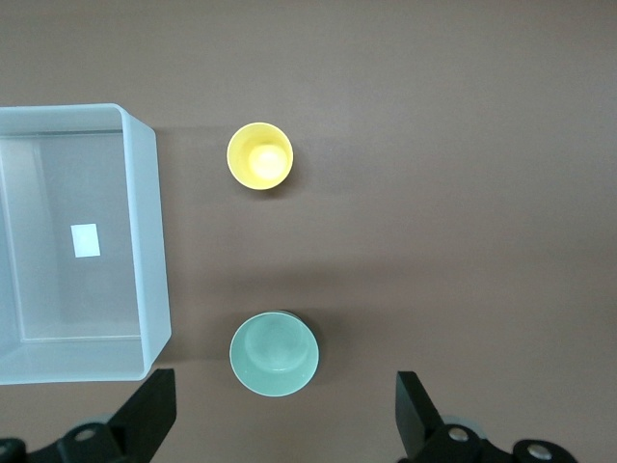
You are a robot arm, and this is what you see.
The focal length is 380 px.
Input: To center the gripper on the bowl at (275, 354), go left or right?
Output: Hmm, left.
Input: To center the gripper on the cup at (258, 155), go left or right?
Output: Hmm, left.
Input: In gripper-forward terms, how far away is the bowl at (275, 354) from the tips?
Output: Approximately 37.4 centimeters.
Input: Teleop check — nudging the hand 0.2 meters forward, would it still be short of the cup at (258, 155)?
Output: Yes
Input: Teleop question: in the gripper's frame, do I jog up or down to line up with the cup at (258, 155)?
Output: In the gripper's own frame, the vertical direction toward the cup at (258, 155) is up.
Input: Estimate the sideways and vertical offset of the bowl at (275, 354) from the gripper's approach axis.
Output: The gripper should go 4.4 centimeters left and 14.6 centimeters down.
